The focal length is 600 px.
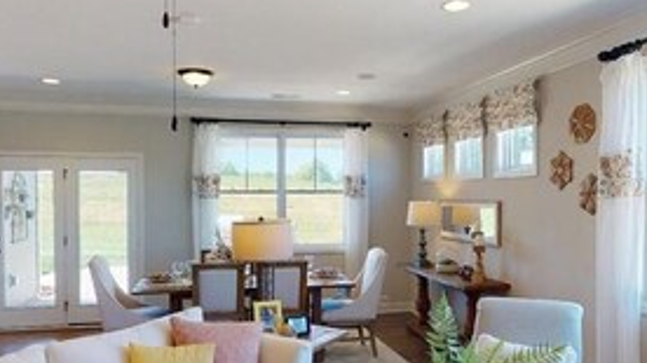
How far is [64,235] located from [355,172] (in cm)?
337

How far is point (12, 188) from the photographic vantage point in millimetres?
6595

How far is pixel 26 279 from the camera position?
6625mm

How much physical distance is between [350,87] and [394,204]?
194 centimetres

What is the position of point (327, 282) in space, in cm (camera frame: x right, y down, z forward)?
(3, 91, 536)

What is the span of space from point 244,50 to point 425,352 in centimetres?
304

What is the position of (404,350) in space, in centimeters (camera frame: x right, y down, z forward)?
(75, 158, 552)

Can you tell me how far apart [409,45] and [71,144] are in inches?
165

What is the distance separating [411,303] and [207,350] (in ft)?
16.4

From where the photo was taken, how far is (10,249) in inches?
259

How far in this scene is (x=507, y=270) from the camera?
499 cm

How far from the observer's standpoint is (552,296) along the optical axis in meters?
4.33

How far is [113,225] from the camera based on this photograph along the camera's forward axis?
6.81 meters

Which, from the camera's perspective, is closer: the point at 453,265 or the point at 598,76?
the point at 598,76

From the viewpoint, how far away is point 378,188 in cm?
739

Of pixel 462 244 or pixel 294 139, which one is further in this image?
pixel 294 139

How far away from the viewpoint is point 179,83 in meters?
5.88

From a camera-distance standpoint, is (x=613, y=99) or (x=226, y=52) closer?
(x=613, y=99)

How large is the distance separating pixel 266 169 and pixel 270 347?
4.24 meters

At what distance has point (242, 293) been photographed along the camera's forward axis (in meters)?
4.51

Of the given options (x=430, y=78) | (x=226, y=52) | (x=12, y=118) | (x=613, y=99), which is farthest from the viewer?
(x=12, y=118)

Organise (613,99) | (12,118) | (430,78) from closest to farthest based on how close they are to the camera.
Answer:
1. (613,99)
2. (430,78)
3. (12,118)

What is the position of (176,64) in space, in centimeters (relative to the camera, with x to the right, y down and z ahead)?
(-120, -95, 500)
